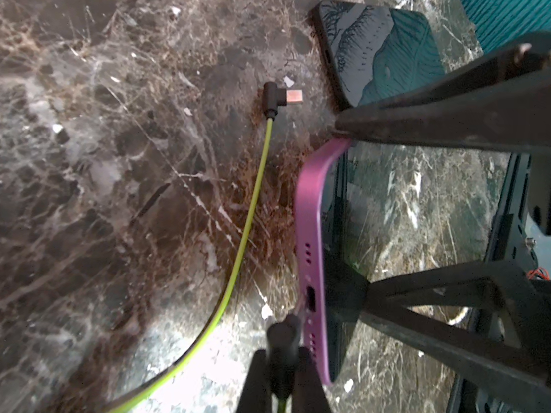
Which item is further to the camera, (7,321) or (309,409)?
(7,321)

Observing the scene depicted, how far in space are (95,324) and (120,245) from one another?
0.025 metres

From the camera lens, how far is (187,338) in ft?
0.447

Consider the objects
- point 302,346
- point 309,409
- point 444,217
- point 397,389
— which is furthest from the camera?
point 444,217

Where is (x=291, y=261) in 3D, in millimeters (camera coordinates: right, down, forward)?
(8, 25, 173)

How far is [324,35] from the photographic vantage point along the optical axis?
0.204 metres

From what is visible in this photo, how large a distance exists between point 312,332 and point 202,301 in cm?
5.8

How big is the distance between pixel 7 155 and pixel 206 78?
81 mm

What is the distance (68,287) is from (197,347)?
51 millimetres

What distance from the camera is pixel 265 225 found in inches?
6.51

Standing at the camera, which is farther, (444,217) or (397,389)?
(444,217)

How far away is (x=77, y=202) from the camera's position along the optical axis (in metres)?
0.118

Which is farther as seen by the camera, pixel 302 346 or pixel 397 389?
pixel 397 389

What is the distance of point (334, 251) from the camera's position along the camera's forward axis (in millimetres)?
100

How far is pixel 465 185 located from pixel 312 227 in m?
0.277

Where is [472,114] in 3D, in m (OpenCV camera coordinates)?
(0.052, -0.023, 0.086)

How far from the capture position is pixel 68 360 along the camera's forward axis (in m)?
0.113

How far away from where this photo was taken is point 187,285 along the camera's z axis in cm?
13.8

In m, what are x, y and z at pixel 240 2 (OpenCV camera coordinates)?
(-0.019, -0.102, 0.171)

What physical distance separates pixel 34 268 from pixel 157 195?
0.045 metres

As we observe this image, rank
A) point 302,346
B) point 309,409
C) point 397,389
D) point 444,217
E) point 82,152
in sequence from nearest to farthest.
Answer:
1. point 309,409
2. point 302,346
3. point 82,152
4. point 397,389
5. point 444,217

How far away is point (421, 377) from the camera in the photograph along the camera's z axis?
227 millimetres

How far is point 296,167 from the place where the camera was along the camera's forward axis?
7.20 inches
